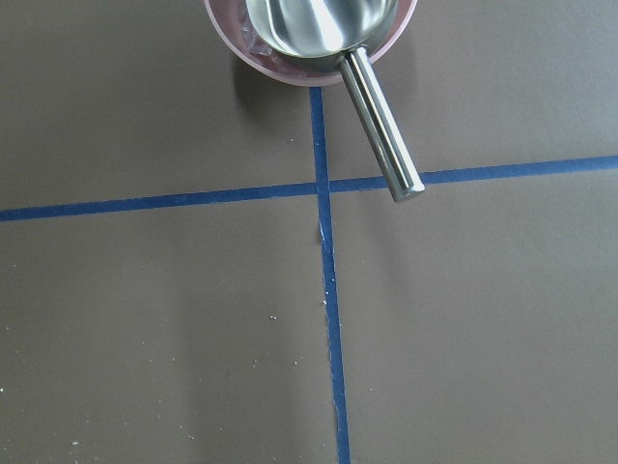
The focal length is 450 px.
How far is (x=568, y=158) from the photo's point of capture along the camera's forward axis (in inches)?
14.27

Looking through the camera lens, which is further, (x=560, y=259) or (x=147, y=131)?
(x=147, y=131)

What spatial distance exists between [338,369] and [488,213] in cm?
17.9

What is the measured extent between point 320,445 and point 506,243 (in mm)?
227

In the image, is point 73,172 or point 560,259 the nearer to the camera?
point 560,259

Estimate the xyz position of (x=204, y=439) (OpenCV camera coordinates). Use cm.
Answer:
(-9.0, 17.7, 37.9)

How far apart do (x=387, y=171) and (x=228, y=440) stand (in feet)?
0.873

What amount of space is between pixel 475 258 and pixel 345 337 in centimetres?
12.6

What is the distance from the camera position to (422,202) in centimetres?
37.0

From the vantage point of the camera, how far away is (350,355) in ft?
1.220

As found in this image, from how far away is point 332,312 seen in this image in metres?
0.373

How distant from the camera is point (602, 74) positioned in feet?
1.186

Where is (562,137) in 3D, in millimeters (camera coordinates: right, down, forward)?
(205, -75, 363)

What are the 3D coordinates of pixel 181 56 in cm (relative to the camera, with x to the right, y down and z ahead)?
(-11.1, -15.0, 38.5)

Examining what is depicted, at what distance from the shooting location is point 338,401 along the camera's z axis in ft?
1.220

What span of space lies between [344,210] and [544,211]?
162mm

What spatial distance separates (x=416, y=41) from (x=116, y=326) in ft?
1.152

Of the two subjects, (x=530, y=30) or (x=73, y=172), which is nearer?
(x=530, y=30)

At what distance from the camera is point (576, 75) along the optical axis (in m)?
0.363

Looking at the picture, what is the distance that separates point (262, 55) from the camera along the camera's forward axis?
0.323 m

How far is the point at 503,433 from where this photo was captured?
0.363 metres
